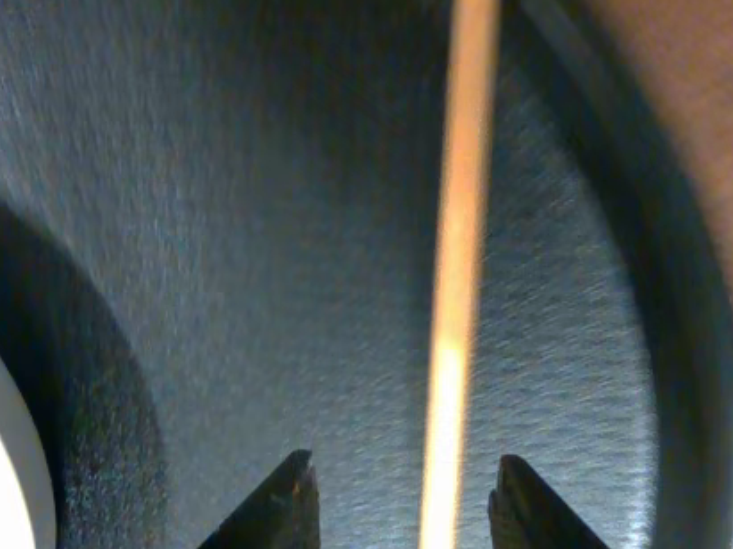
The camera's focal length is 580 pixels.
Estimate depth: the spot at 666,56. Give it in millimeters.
Roughly 116 millimeters.
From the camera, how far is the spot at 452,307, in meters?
It's roughly 0.134 meters from the lens.
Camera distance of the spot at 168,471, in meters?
That's 0.158 meters.
